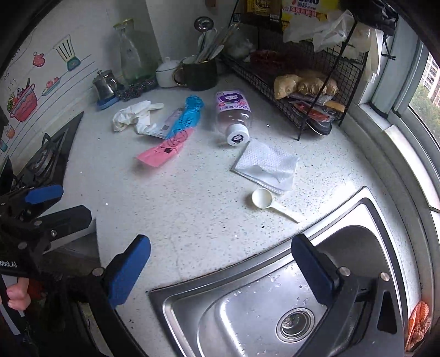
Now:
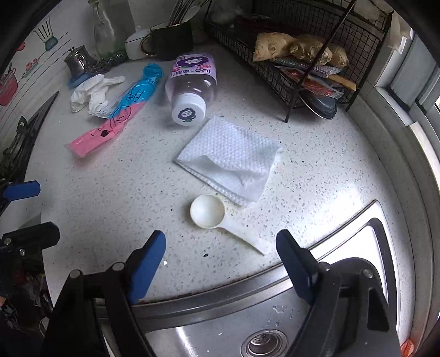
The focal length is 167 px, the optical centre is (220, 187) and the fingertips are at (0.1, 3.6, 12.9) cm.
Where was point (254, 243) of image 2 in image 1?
[291, 215]
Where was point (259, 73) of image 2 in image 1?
[276, 105]
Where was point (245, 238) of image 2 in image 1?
[286, 213]
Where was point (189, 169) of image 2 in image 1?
[243, 175]
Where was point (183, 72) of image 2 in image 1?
[229, 107]
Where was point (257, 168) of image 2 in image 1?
[287, 171]
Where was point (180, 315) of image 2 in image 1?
[247, 274]
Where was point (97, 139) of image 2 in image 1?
[163, 155]
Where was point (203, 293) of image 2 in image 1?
[264, 252]
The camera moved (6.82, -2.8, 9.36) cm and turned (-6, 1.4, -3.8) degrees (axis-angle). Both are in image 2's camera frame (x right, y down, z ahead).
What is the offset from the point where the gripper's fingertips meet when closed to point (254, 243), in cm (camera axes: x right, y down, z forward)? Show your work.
Match in image 1: (291, 215)
Lens distortion: small
Corrected for the turn = (291, 215) rotated by (6, -1.4, 3.8) degrees = (284, 201)
Disparity in y = 201 - 243 = -42 px
Pixels from centre = 201 - 187 = 14 px
Depth = (focal length * move down - pixels from centre * move ahead) / disparity = (167 * (-2.8) - 14 * 9.36) / (-42) = (-467.6 - 131.04) / (-42) = -598.64 / (-42) = 14.3 cm
Right of the camera: about 3.0 cm
Down from the camera: about 5.0 cm
Offset = (right, down, depth) - fingertips = (3.0, 5.0, 14.3) - (0.1, 3.6, 12.9) = (2.9, 1.4, 1.4) cm
Would the fingertips close on that exact spot? maybe
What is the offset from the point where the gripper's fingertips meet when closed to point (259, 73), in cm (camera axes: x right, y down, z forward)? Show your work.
Match in image 1: (276, 105)
Lens distortion: too large to triangulate
Estimated depth: about 22.2 cm
Right of the camera: about 6.3 cm
Down from the camera: about -18.7 cm
Offset = (right, down, depth) - fingertips = (6.3, -18.7, 22.2) - (0.1, 3.6, 12.9) = (6.2, -22.3, 9.3) cm
Would the fingertips close on that exact spot? no
